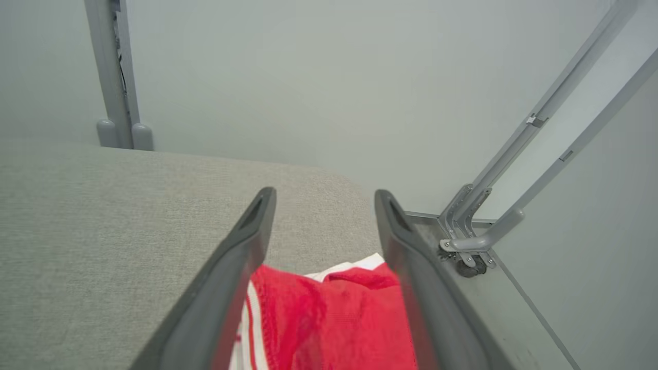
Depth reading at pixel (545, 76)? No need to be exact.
677 millimeters
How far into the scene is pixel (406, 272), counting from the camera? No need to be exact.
77 millimeters
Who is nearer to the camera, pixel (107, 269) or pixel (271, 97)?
Pixel (107, 269)
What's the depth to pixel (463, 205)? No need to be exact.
927 millimeters
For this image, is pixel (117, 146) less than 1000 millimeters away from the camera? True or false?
True
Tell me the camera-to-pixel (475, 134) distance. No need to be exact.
760 millimeters
